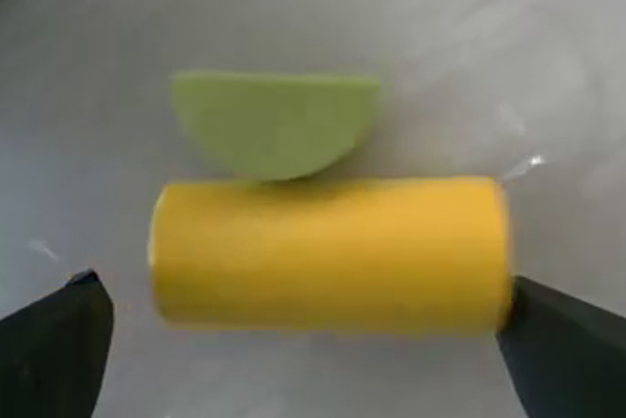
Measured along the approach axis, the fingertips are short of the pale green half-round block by 0.010 m.
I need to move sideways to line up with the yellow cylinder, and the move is 0.004 m to the right.
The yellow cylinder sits 0.106 m from the camera.
